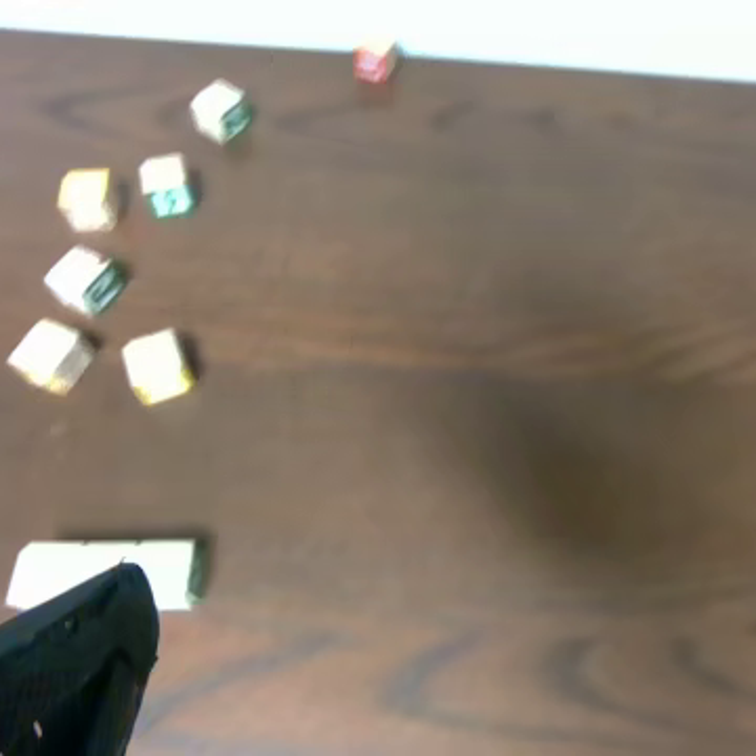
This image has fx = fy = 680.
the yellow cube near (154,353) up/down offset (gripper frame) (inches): down by 3.9
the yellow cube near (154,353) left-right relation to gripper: left
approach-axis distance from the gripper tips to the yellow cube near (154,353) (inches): 13.2
